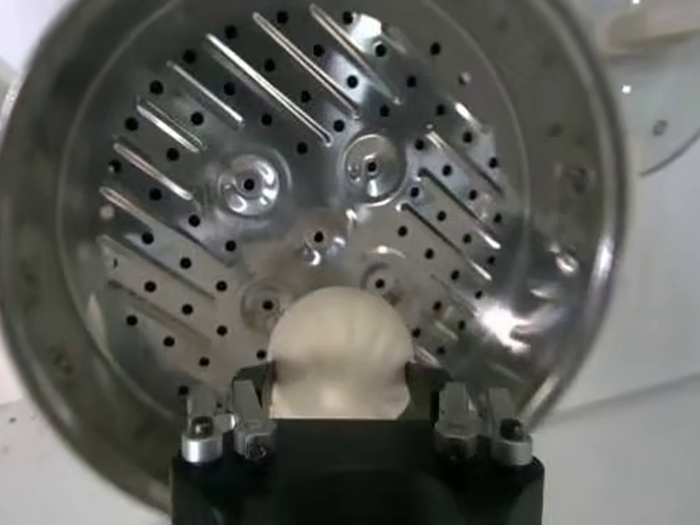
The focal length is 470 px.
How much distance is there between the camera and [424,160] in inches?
11.18

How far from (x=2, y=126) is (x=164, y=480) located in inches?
6.67

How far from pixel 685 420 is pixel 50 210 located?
0.660 metres

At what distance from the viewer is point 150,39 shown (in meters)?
0.214

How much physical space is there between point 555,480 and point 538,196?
1.102 ft

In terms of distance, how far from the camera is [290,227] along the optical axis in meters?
0.267

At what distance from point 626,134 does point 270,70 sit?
7.18 inches

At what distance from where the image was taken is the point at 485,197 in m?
0.304

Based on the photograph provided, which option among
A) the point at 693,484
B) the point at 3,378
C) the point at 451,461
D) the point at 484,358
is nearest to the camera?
the point at 451,461

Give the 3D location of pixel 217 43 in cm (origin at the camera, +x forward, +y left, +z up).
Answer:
(23.1, 6.7, 11.0)

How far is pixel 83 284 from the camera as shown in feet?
0.767

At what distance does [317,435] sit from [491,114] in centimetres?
22.0

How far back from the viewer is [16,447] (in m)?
0.401

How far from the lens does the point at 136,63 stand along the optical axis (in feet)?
0.711

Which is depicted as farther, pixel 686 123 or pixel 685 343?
pixel 685 343

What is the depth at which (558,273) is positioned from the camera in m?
0.285

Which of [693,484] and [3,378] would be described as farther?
[693,484]

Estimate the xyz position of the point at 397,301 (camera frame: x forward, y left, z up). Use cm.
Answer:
(29.9, -2.9, -2.5)

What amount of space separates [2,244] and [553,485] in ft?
1.683

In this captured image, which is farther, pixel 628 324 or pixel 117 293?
pixel 628 324

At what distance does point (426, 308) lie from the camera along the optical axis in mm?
308

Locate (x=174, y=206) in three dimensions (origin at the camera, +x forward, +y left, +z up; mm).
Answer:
(248, 96, 31)

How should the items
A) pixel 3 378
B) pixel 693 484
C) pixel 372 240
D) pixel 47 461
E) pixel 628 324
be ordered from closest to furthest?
pixel 3 378, pixel 372 240, pixel 47 461, pixel 693 484, pixel 628 324
